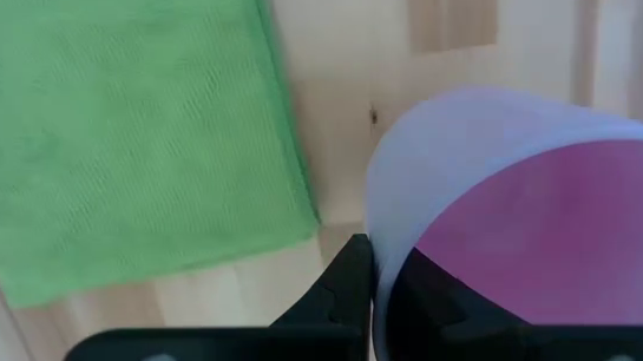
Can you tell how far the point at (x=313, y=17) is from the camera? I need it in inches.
about 6.7 in

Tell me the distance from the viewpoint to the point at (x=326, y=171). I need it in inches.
about 7.5 in

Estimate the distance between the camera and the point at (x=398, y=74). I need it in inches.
about 7.0 in

